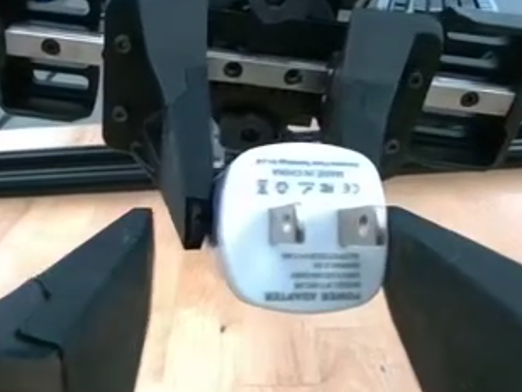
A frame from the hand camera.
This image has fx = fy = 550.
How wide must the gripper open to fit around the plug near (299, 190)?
30 mm
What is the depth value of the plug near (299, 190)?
95 mm
